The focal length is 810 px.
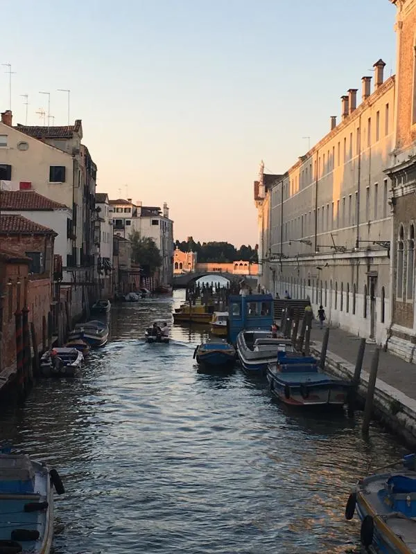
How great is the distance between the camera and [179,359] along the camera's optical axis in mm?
32375

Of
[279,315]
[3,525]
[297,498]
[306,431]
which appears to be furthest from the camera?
[279,315]

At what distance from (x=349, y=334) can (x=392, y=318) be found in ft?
27.9

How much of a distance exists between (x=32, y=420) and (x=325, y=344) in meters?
9.28

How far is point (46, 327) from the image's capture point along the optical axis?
32344 millimetres

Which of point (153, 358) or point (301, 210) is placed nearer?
point (153, 358)

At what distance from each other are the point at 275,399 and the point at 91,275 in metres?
40.0

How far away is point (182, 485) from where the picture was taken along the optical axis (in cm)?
1452

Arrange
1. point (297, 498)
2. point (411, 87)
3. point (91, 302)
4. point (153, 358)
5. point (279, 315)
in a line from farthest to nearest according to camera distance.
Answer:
point (91, 302) > point (279, 315) > point (153, 358) > point (411, 87) > point (297, 498)

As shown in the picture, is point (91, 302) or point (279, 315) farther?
point (91, 302)

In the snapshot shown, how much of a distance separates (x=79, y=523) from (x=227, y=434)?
21.6ft

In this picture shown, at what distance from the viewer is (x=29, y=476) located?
37.3 ft

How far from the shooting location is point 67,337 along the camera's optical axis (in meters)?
36.5

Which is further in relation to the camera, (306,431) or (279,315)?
(279,315)

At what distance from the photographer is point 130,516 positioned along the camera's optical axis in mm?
12883

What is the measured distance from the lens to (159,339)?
1467 inches

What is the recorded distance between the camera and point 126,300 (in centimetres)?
7762

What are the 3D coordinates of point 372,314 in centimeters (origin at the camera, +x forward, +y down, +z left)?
(3095, 142, -630)

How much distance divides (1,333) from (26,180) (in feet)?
95.9

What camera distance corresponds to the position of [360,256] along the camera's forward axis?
108ft

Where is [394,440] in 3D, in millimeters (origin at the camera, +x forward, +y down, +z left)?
(17016, 3433, -3914)

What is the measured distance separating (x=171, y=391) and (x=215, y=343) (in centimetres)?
595

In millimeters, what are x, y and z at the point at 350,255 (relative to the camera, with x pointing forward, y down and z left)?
(35156, -949, -6189)
